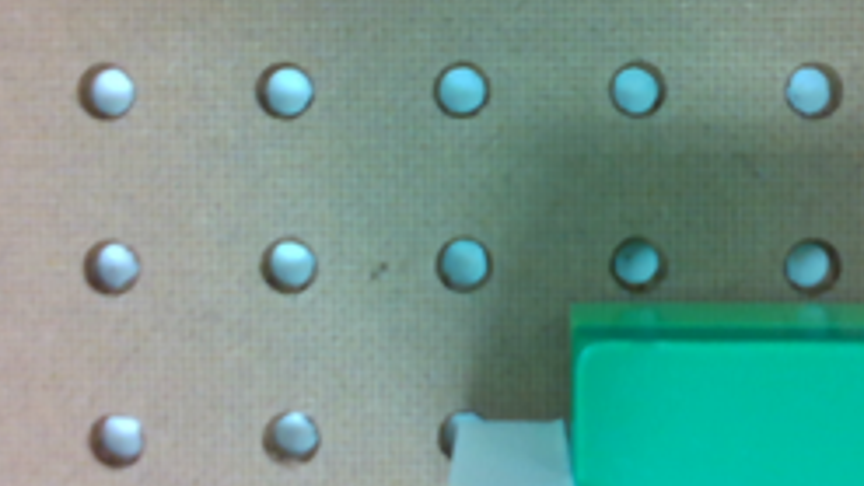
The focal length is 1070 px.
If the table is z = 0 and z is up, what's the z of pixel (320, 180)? 0.000m
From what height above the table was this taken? 0.154m
